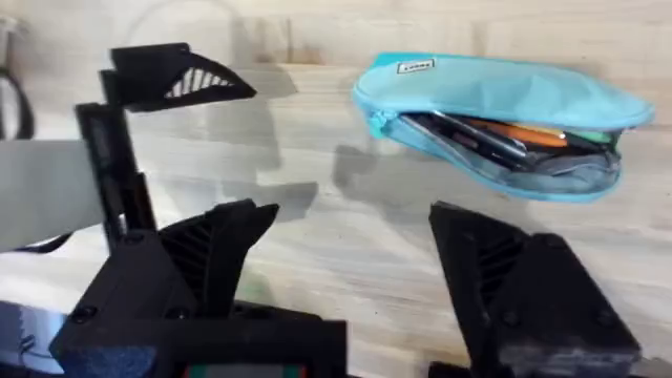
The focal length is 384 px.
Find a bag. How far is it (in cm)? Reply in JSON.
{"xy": [504, 95], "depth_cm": 29.4}
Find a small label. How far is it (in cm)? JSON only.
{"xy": [414, 66], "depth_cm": 33.5}
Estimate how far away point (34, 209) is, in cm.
21.0
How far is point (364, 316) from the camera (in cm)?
44.5
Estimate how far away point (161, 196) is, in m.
0.480
